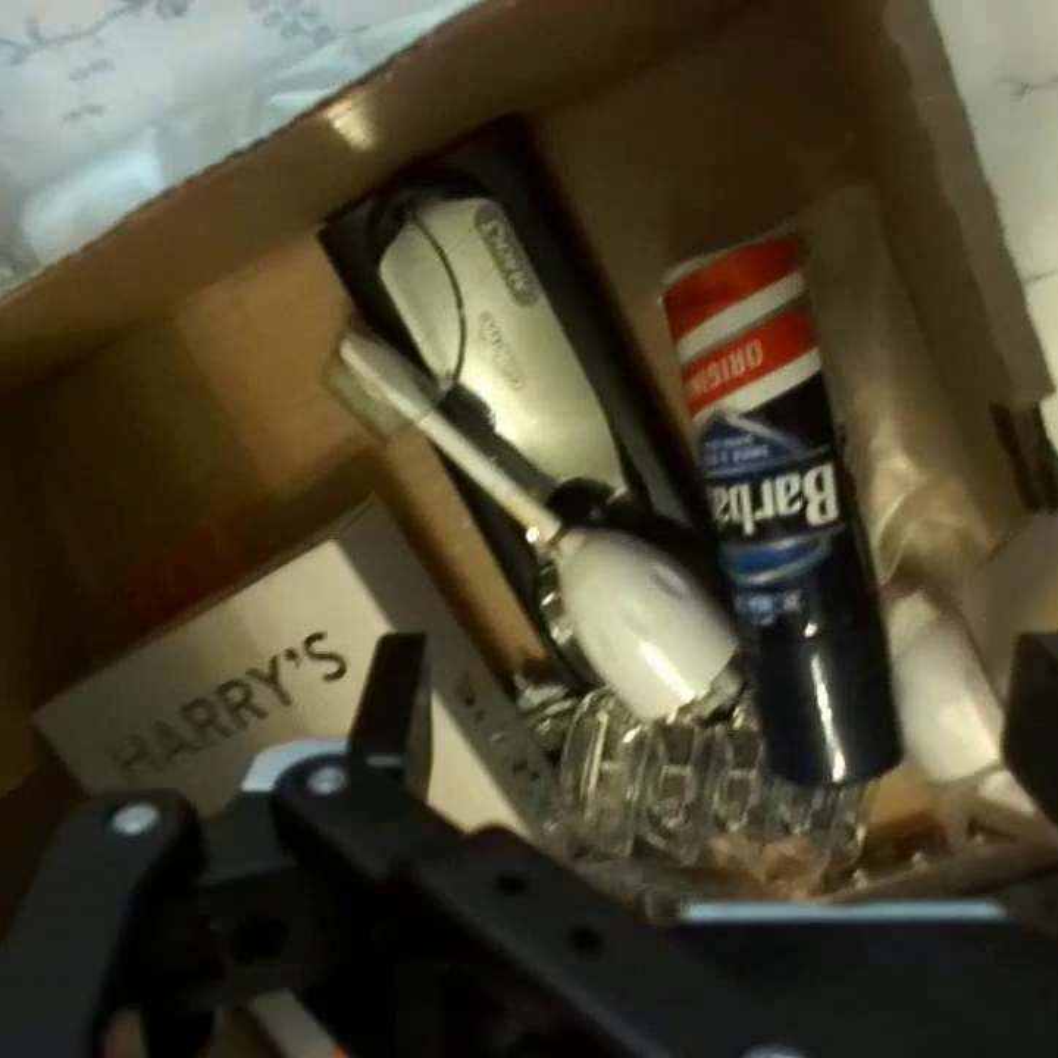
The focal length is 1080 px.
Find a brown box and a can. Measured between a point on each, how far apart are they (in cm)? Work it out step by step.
Brown box: pixel (113, 416), depth ≈ 31.3 cm
Can: pixel (781, 487), depth ≈ 24.1 cm
Gap across the image ≈ 17.8 cm
Depth gap = 31.3 - 24.1 = 7.2 cm
Total distance = √(gap across the image² + depth gap²) = √(17.8² + 7.2²) = 19.2 cm
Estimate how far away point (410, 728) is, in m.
0.13
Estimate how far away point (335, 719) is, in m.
0.28
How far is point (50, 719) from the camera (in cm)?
30.1
